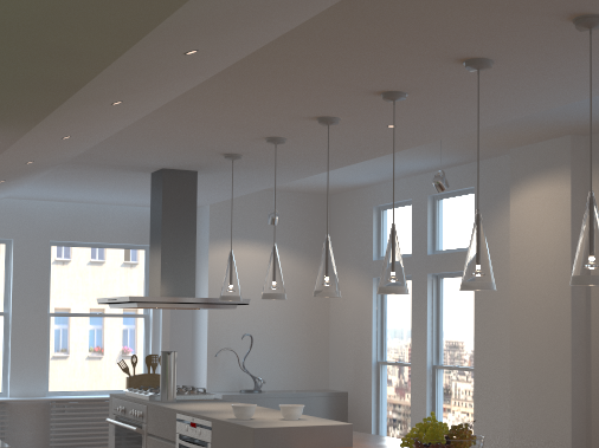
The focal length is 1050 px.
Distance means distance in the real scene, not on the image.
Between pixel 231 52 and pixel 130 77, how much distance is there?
1.39ft

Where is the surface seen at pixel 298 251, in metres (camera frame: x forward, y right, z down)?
(10.54, 0.00, 0.28)

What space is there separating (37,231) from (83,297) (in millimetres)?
791

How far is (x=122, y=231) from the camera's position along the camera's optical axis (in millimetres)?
10357

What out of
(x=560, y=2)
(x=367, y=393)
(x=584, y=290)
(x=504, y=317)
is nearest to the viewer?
(x=560, y=2)

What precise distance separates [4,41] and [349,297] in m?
7.14

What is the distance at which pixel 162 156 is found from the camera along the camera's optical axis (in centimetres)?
726

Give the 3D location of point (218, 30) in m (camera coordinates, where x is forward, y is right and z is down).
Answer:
(3.58, -0.27, -0.65)

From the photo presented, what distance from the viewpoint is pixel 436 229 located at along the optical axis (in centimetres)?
900

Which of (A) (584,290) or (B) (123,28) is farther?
(A) (584,290)

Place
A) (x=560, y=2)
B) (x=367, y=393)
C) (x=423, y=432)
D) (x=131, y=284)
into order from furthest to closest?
1. (x=131, y=284)
2. (x=367, y=393)
3. (x=423, y=432)
4. (x=560, y=2)

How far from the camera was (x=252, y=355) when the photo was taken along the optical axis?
10.2 m

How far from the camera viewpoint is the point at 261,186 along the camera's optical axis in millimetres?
8716

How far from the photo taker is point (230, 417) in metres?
6.15

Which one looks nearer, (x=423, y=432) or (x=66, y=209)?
(x=423, y=432)

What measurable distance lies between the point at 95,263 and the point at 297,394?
2.37 meters

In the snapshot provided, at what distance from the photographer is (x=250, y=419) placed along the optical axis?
6.08 meters

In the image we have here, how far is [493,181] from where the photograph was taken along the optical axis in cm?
818

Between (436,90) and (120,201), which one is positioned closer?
(436,90)

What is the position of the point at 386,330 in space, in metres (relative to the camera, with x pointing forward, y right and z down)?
(9.81, 0.82, 1.00)

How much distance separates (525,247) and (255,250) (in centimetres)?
348

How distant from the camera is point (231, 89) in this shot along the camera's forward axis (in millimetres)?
5155

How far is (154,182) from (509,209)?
2.70 meters
